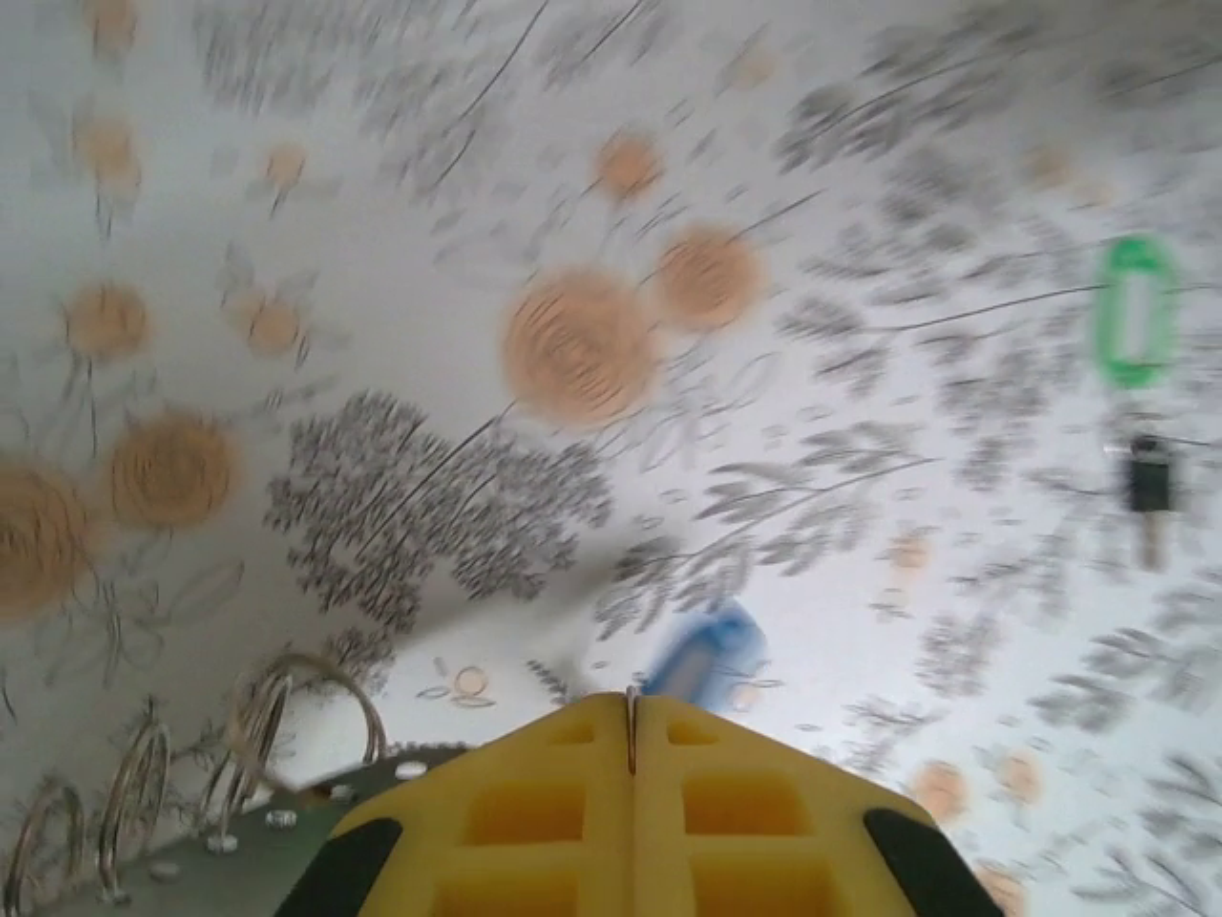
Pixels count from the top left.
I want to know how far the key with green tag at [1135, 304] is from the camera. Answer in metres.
0.235

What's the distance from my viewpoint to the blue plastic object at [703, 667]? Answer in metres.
0.202

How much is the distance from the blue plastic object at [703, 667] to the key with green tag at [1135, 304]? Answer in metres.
0.180

